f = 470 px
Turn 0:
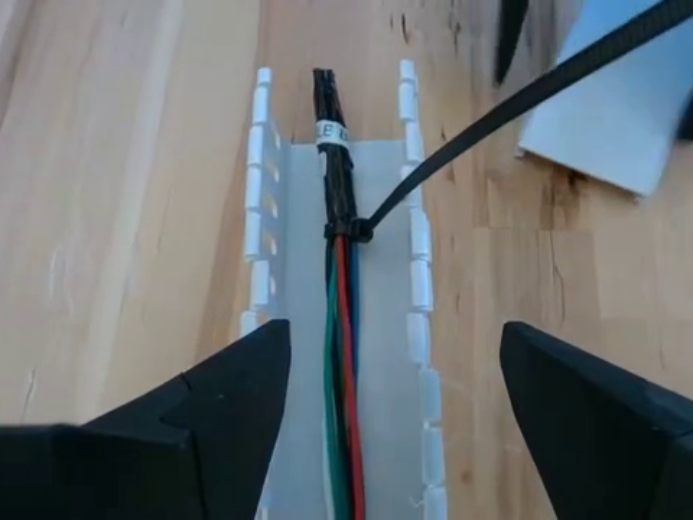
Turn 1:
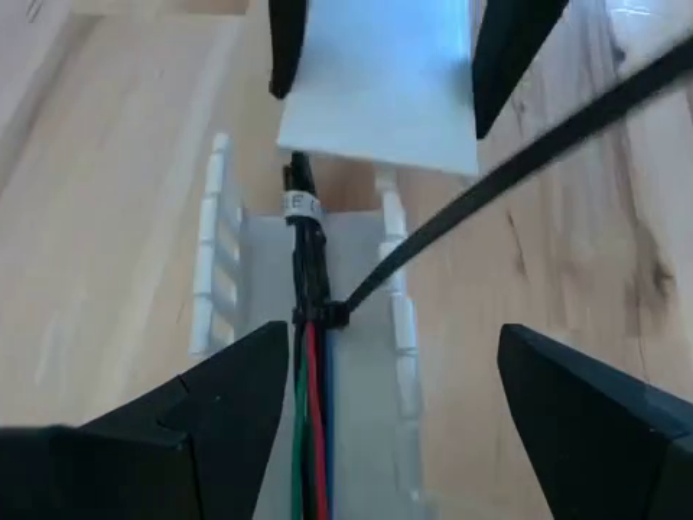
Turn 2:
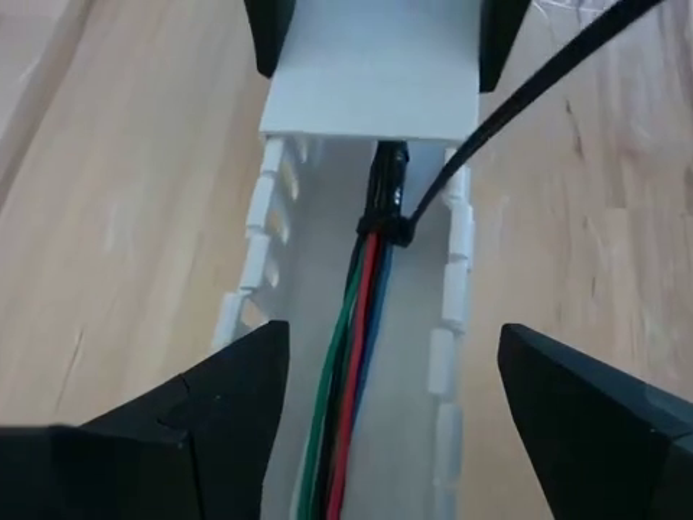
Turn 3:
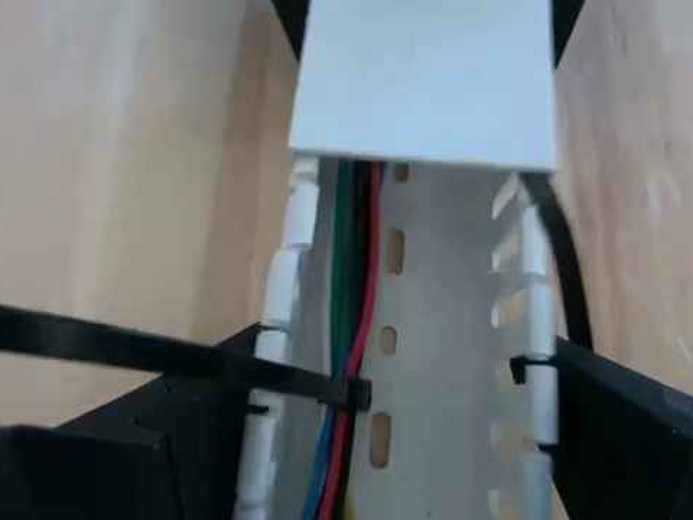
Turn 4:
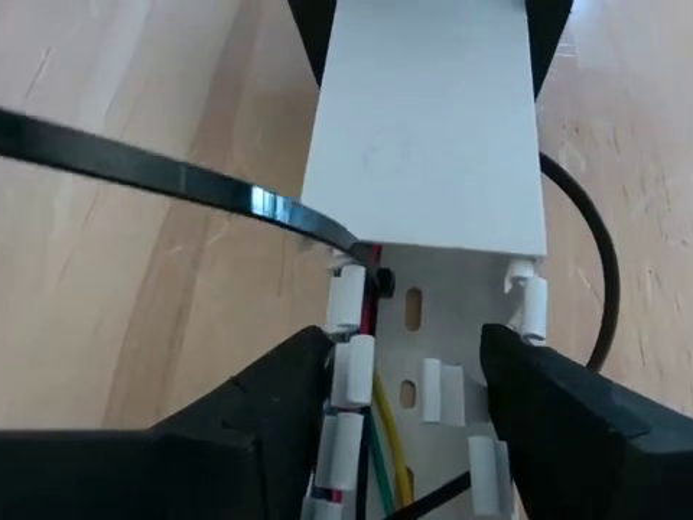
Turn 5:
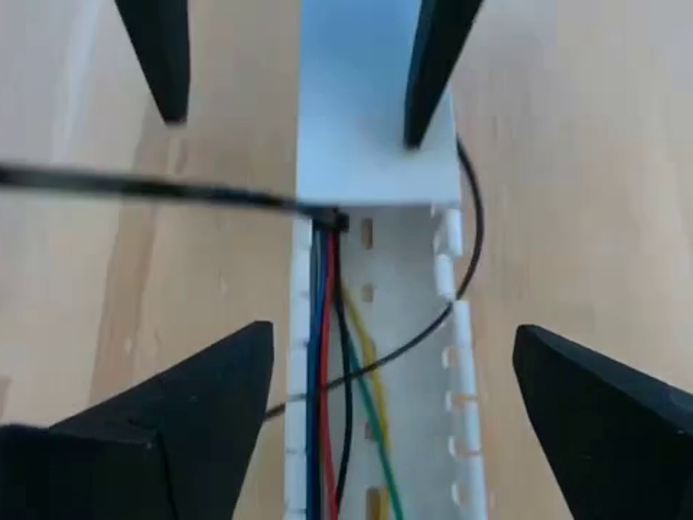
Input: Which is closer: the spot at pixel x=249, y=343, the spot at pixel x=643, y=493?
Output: the spot at pixel x=643, y=493
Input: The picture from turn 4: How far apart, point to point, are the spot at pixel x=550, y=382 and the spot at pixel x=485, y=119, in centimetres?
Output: 5.9 centimeters
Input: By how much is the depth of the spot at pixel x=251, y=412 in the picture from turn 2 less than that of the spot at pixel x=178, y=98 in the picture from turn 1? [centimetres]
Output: 12.9 centimeters
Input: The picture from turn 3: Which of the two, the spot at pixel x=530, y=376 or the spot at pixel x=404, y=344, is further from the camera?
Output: the spot at pixel x=404, y=344
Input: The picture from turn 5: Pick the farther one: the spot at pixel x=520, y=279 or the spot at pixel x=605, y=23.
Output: the spot at pixel x=605, y=23
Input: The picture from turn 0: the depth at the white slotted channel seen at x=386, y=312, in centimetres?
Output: 17.4 centimeters
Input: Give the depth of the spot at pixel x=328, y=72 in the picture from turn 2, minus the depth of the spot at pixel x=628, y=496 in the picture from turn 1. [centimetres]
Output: 6.7 centimeters
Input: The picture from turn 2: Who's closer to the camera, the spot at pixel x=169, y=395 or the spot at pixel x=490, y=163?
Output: the spot at pixel x=169, y=395
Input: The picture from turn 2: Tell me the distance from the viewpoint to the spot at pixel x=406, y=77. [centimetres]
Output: 12.7 centimeters
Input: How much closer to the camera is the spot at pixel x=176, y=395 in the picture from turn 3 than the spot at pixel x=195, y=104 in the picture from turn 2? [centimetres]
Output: 11.4 centimeters
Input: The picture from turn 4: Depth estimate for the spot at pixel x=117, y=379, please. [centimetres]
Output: 14.4 centimeters
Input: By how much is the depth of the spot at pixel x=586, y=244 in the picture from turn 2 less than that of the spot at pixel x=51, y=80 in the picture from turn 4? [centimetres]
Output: 2.4 centimeters
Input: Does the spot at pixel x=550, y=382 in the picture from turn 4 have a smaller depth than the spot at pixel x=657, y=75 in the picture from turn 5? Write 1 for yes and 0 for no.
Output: 1
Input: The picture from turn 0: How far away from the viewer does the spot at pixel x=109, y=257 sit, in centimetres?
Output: 19.1 centimeters
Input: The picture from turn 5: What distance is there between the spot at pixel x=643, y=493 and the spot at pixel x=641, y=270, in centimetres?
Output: 17.4 centimeters
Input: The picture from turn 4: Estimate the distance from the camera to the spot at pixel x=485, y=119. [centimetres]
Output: 10.3 centimeters
